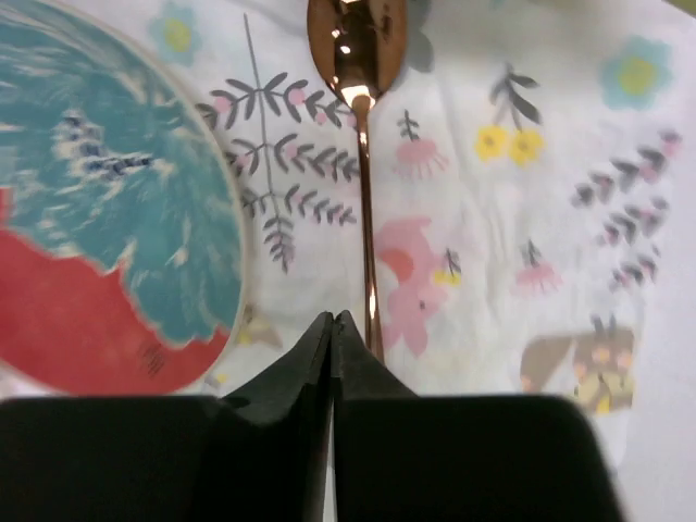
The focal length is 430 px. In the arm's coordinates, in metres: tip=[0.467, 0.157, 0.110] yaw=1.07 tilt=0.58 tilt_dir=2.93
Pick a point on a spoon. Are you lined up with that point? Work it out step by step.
Spoon: at (356, 35)
Going straight down, the gripper lands at: (365, 259)
Error right in the image ≈ -0.001 m
Error up in the image ≈ 0.098 m
Image right, in the arm's axes = (cos(yaw), sin(yaw)) = (cos(1.07), sin(1.07)) = (0.480, 0.877)
Image up, in the arm's axes = (-sin(yaw), cos(yaw)) = (-0.877, 0.480)
Move = error right * image right + error up * image up = -0.001 * (0.480, 0.877) + 0.098 * (-0.877, 0.480) = (-0.086, 0.046) m
Goal = tip + move = (0.467, 0.157) + (-0.086, 0.046) = (0.381, 0.203) m
Length of the move = sqrt((-0.086)^2 + 0.046^2) = 0.098 m
Lined up (within 0.02 m)? 0.098 >= 0.02, so no
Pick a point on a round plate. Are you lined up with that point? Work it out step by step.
Round plate: at (122, 233)
Going straight down, the gripper lands at: (365, 259)
Error right in the image ≈ -0.128 m
Error up in the image ≈ 0.011 m
Image right, in the arm's axes = (cos(yaw), sin(yaw)) = (cos(1.07), sin(1.07)) = (0.480, 0.877)
Image up, in the arm's axes = (-sin(yaw), cos(yaw)) = (-0.877, 0.480)
Move = error right * image right + error up * image up = -0.128 * (0.480, 0.877) + 0.011 * (-0.877, 0.480) = (-0.071, -0.107) m
Goal = tip + move = (0.467, 0.157) + (-0.071, -0.107) = (0.396, 0.050) m
Length of the move = sqrt((-0.071)^2 + (-0.107)^2) = 0.128 m
Lined up (within 0.02 m)? 0.128 >= 0.02, so no
